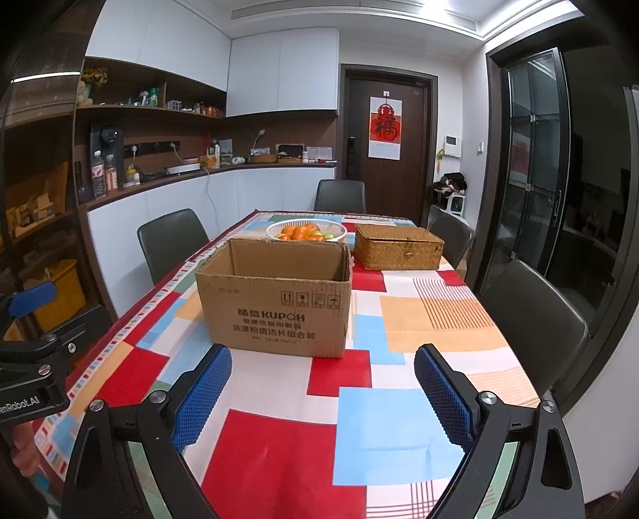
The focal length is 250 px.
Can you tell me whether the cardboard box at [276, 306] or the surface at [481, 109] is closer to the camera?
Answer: The cardboard box at [276, 306] is closest.
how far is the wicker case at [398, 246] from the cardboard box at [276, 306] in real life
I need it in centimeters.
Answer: approx 44.9 centimetres
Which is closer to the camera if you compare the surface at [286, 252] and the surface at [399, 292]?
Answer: I'd say the surface at [286, 252].
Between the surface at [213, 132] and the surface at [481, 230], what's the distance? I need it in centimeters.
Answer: approx 275.1 centimetres
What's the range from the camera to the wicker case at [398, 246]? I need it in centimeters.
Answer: Maybe 67.4 centimetres.
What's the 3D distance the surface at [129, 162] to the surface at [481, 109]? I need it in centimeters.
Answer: Just about 276.6 centimetres.
